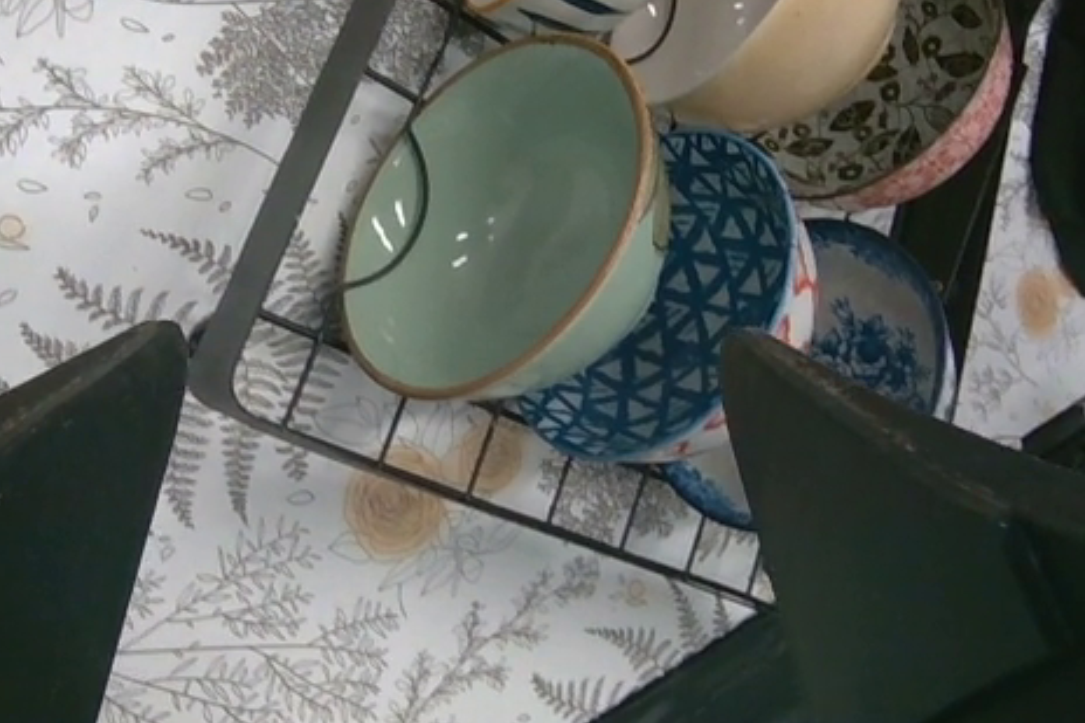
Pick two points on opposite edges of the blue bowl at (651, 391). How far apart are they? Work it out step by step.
Physical span ≈ 10.8 cm
Opposite edges: (595, 459), (763, 154)
Span in the image = √((763 − 595)² + (459 − 154)²) = 348 px
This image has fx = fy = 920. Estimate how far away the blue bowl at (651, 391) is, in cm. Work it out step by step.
Distance = focal length × physical span / span in the image = 920 × 10.8 / 348 = 28.6 cm
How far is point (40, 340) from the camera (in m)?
0.280
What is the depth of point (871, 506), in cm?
9.6
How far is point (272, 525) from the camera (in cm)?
30.8
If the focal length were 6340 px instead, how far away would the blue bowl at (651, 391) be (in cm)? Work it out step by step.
Distance = focal length × physical span / span in the image = 6340 × 10.8 / 348 = 196.8 cm
